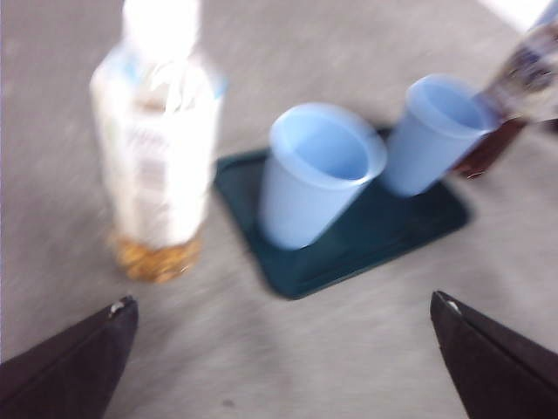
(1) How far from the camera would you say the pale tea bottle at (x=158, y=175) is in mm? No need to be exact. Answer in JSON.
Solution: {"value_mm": 209}
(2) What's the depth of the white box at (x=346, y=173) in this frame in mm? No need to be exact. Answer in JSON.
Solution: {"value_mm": null}
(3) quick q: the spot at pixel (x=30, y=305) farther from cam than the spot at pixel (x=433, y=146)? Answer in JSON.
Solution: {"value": false}
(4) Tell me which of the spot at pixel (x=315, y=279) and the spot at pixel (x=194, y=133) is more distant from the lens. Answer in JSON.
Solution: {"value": "spot at pixel (x=315, y=279)"}
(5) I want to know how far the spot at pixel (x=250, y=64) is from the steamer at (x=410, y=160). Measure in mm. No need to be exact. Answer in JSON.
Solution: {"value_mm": null}
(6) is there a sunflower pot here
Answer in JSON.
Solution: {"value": false}
